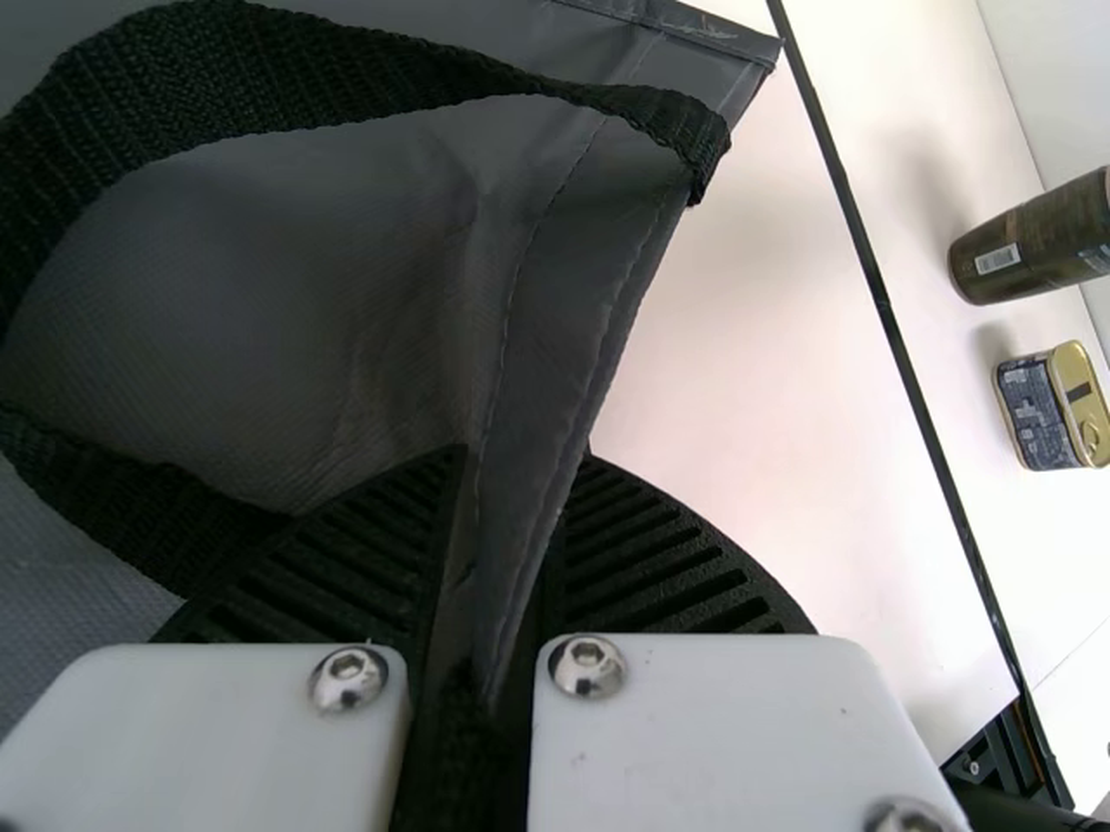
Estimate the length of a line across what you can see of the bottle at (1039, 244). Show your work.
True size: about 6.7 cm
Endpoints: (1022, 205), (1057, 286)
Apparent size = sqrt((1057 - 1022)^2 + (286 - 205)^2) = 88 px
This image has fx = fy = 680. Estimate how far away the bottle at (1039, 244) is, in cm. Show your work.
Depth = focal length * true size / apparent size = 680 * 6.7 / 88 = 51.8 cm
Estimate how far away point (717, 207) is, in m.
0.44
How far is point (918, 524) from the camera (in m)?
0.47
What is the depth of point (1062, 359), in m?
0.52
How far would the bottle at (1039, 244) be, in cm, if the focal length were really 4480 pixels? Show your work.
Depth = focal length * true size / apparent size = 4480 * 6.7 / 88 = 341.1 cm
